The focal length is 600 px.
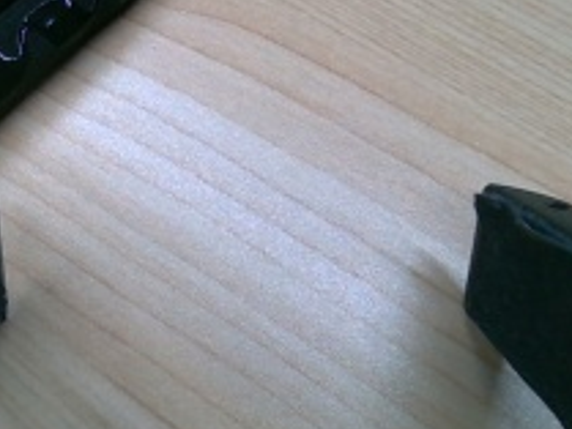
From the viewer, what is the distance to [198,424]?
0.341 ft

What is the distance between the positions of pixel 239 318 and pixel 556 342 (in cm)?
5.2

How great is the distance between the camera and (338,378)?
112 mm

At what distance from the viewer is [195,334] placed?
11.0cm

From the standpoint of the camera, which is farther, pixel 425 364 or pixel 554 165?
pixel 554 165

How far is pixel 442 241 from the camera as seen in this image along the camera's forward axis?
126mm

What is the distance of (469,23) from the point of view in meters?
0.14

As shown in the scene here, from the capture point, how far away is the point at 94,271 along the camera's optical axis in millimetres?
110

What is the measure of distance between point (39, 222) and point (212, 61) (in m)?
0.05

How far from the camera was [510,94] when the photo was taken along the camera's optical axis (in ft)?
0.46

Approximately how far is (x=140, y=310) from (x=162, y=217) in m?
0.02

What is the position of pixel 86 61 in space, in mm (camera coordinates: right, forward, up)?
(-45, 128, 35)

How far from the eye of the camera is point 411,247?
0.12 m

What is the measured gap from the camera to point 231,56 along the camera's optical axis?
0.13 metres

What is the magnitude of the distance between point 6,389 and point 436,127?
10.0 cm

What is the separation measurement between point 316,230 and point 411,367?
0.03 meters

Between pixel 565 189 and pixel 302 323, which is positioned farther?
pixel 565 189

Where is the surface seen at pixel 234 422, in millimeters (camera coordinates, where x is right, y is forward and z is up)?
(-9, 105, -36)

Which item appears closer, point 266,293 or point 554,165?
point 266,293

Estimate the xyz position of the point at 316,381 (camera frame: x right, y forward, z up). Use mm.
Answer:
(5, 111, -30)

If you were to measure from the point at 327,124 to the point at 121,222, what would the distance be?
0.157 feet
